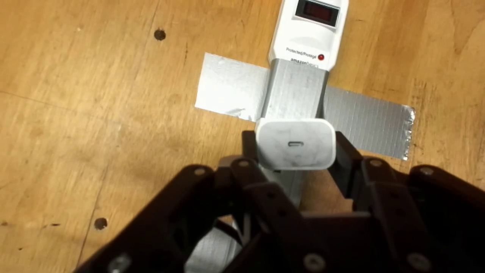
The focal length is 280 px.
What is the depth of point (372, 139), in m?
0.244
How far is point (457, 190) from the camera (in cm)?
10.5
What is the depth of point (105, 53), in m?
0.228
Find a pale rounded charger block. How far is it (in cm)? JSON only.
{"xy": [297, 142], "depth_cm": 15.0}
